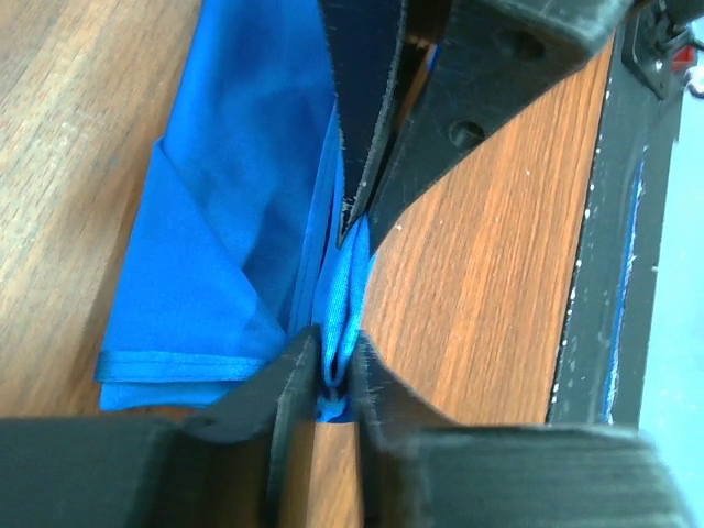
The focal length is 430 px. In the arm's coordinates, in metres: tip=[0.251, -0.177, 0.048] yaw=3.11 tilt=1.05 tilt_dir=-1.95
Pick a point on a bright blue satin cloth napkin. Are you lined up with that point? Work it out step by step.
Bright blue satin cloth napkin: pixel (235, 264)
Going straight down, the gripper lands at: (290, 334)
Offset right in the picture ≈ -0.028 m
Offset up in the picture ≈ 0.027 m
Picture right, in the arm's axes = (cos(yaw), sin(yaw)) = (cos(3.11), sin(3.11)) = (-1.000, 0.032)
Picture up, in the arm's axes = (-sin(yaw), cos(yaw)) = (-0.032, -1.000)
Move = offset right * picture right + offset up * picture up = -0.028 * (-1.000, 0.032) + 0.027 * (-0.032, -1.000) = (0.027, -0.028) m
Goal = tip + move = (0.251, -0.177) + (0.027, -0.028) = (0.278, -0.205) m
Distance to move = sqrt(0.027^2 + (-0.028)^2) = 0.039 m
Lined up (within 0.02 m)? 0.039 >= 0.02, so no
